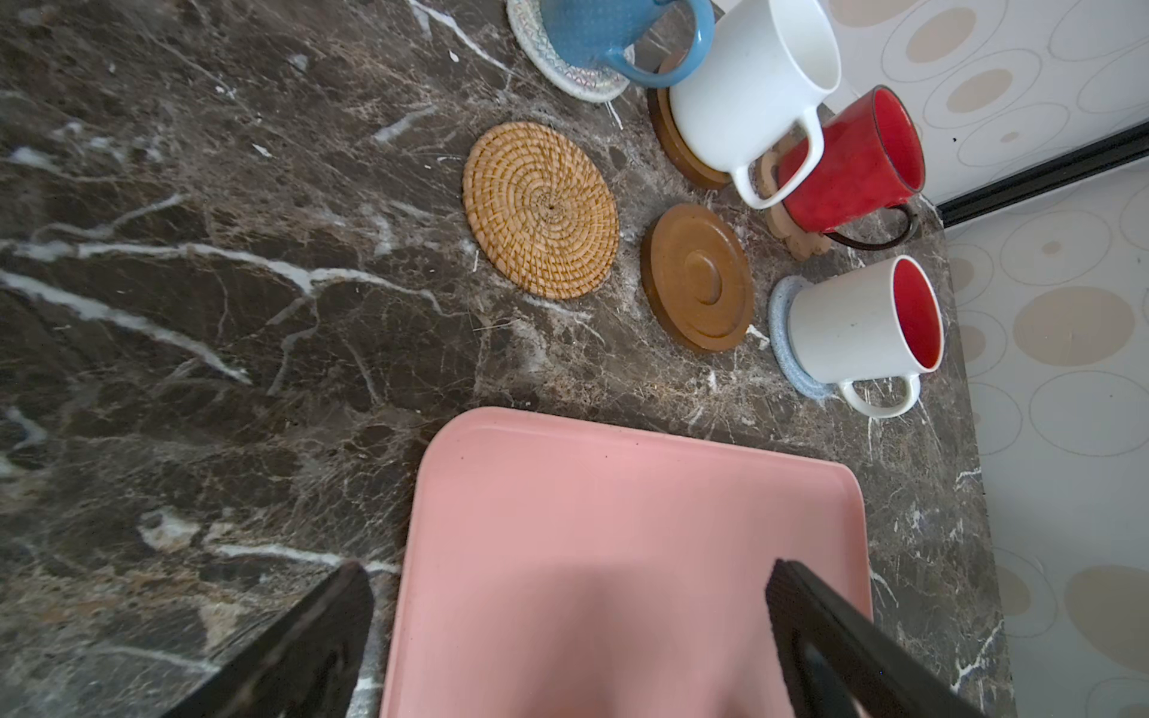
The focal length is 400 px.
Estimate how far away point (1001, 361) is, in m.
0.60
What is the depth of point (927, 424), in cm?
48.3
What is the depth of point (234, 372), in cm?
16.4
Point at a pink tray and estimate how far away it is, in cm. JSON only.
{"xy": [596, 542], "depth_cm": 23.1}
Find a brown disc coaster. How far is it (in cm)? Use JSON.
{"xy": [696, 265], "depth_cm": 30.9}
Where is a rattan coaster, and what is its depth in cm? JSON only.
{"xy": [536, 195], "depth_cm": 24.7}
